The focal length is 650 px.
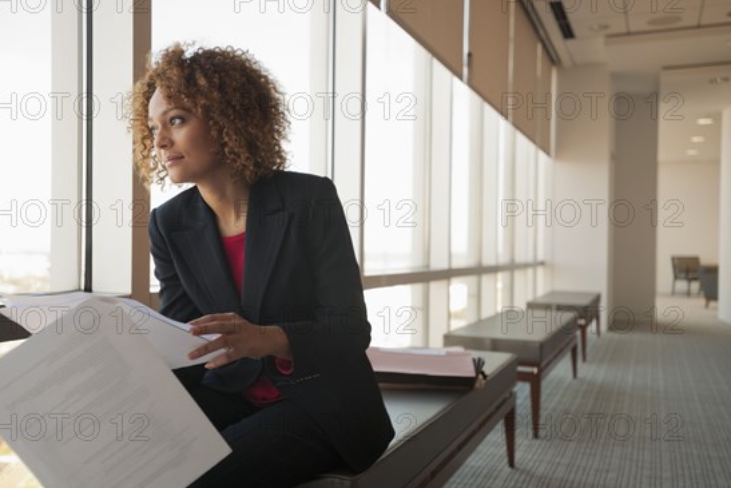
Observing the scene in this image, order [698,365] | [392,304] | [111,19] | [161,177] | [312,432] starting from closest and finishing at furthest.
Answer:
[312,432]
[161,177]
[111,19]
[392,304]
[698,365]

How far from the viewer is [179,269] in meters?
1.31

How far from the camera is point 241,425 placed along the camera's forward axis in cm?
122

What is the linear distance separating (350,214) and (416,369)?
1232 millimetres

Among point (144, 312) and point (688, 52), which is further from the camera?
point (688, 52)

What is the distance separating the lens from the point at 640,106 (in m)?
9.05

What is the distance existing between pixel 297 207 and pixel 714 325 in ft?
28.3

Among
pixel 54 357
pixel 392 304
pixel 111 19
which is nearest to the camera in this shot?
pixel 54 357

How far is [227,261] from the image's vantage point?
50.8 inches

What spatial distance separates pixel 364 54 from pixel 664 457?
2.32 metres

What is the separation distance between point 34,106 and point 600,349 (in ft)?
18.4

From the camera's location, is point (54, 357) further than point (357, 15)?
No

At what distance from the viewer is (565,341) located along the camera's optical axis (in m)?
3.71

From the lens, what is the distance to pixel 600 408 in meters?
3.85

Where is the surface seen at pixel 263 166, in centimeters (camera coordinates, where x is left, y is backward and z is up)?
(21, -133, 16)

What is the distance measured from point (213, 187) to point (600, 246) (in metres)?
7.10

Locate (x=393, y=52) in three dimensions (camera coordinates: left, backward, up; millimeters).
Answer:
(-161, -3723, 1099)

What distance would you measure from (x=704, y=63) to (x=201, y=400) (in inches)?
311

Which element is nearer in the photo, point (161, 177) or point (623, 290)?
point (161, 177)

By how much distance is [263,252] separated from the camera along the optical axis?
1.24m

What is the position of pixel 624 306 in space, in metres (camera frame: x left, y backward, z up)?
(-3.55, -8.84, -0.86)

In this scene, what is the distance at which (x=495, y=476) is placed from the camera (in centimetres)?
265

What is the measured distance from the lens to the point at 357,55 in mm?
3055
